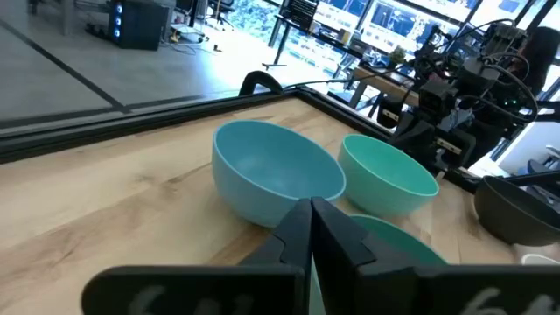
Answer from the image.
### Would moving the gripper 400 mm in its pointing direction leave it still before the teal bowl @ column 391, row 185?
Nope.

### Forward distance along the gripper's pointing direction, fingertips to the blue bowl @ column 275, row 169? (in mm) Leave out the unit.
247

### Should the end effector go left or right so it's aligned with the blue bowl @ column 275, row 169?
left

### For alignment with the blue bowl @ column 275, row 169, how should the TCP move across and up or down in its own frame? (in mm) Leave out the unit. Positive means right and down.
[-21, 82]

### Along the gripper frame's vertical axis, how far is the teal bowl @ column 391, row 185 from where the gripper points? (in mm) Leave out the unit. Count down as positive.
91

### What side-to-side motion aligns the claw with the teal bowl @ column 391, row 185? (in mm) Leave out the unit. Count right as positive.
122

